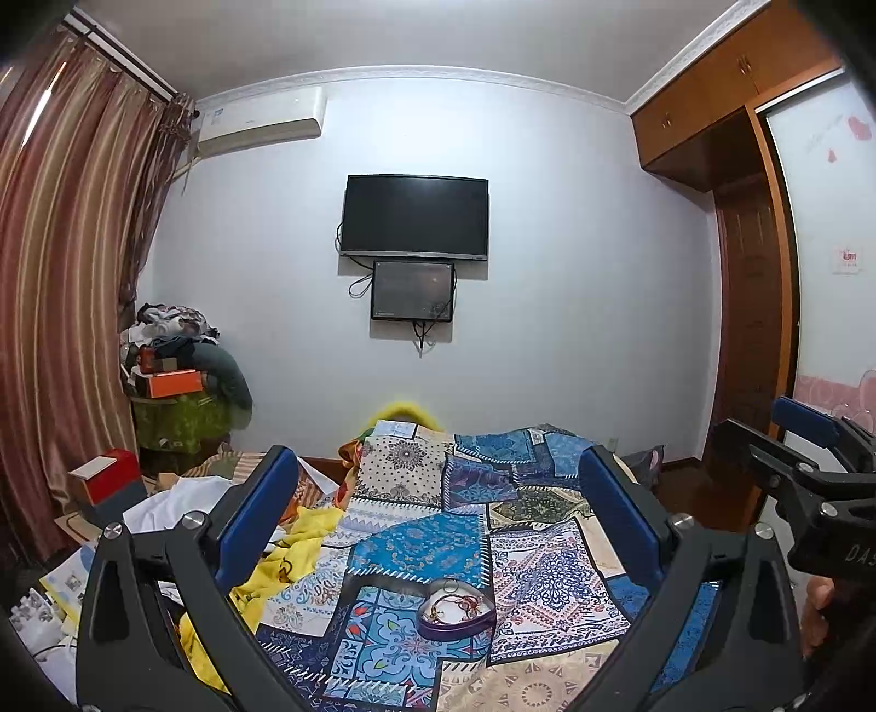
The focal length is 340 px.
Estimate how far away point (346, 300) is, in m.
1.658
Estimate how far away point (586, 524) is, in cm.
52.1
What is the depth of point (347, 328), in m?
1.672
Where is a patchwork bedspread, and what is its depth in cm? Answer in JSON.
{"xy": [542, 570], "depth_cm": 40.2}
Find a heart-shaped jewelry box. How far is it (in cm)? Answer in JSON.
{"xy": [456, 609], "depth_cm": 34.5}
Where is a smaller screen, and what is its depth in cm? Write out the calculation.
Location: (412, 291)
Endpoints: (371, 289), (452, 292)
Span in pixels = √((452 - 371)² + (292 - 289)²) = 81 px
True span ≈ 39.2 cm
Distance from the camera = focal length × true span / span in pixels = 340 × 39.2 / 81 = 164.5 cm
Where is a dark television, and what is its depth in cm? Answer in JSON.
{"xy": [415, 215], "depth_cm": 157.1}
